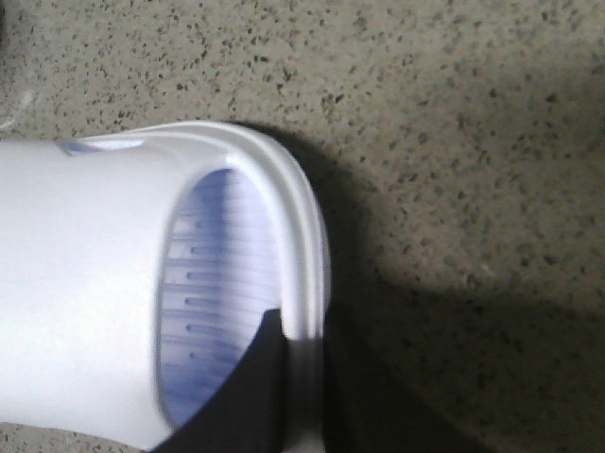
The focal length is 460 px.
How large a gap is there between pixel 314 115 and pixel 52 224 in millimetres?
84

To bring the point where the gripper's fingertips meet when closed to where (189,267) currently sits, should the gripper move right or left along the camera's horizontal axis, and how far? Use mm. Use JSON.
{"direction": "left", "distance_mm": 36}

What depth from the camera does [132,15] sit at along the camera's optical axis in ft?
0.64

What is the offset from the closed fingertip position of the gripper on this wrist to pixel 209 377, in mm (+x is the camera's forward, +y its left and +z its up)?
(18, 29, -15)

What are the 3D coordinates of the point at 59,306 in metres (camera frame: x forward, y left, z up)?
(0.124, 0.066, -0.024)

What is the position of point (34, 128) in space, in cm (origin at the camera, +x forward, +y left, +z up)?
(21.8, 12.7, 4.1)

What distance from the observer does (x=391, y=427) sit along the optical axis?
6.7 centimetres

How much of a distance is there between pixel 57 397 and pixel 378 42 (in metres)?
0.14

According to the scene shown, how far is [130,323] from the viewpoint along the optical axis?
0.388ft

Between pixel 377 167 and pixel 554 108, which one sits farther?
pixel 377 167

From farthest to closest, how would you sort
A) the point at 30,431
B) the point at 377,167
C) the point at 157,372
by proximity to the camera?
the point at 30,431, the point at 377,167, the point at 157,372

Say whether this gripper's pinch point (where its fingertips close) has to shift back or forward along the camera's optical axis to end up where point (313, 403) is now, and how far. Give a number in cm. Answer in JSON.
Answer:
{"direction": "back", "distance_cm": 1.9}

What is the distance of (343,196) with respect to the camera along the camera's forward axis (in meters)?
0.14

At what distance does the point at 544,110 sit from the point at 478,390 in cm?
7.4

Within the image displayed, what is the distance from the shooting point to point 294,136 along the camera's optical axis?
154 millimetres

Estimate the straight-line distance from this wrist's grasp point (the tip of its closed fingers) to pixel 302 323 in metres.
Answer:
0.02

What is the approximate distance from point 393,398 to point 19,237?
0.11m

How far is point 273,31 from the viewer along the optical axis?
0.530 ft

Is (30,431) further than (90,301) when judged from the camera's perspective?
Yes

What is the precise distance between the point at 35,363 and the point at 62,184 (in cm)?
5.0

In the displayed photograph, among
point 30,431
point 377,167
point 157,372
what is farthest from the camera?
point 30,431

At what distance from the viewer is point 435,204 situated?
0.429ft

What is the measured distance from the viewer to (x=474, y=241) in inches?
4.94

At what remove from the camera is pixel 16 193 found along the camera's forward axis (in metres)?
0.14

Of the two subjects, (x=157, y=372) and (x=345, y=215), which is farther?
(x=345, y=215)

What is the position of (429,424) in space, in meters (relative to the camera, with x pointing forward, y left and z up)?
(0.068, -0.018, -0.030)

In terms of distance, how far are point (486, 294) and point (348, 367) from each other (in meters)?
0.06
